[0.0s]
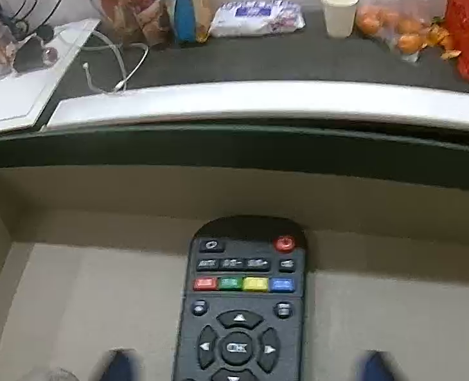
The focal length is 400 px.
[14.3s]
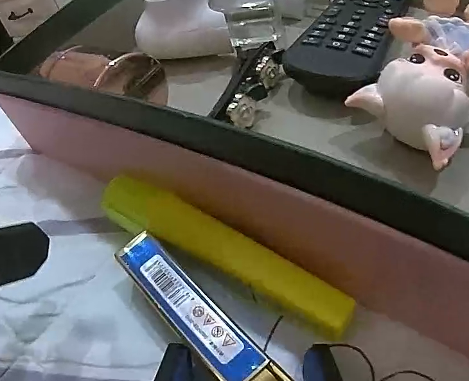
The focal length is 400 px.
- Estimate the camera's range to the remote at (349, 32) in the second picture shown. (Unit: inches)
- 7.3 in, roughly.
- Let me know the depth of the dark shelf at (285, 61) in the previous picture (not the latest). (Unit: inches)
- The dark shelf at (285, 61) in the previous picture (not the latest) sits about 29.0 in away.
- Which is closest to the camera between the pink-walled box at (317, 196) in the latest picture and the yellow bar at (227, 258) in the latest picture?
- The pink-walled box, I think.
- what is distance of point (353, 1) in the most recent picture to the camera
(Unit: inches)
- 8.6 in from the camera.
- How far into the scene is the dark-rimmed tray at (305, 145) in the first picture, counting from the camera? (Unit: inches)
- Around 4.8 in.
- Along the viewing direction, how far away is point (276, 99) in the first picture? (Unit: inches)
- Depth: 26.7 in.
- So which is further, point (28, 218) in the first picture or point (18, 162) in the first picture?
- I'd go with point (28, 218) in the first picture.
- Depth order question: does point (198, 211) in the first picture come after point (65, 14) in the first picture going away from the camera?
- No
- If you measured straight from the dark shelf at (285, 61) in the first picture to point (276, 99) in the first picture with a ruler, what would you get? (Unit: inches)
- approx 4.4 in
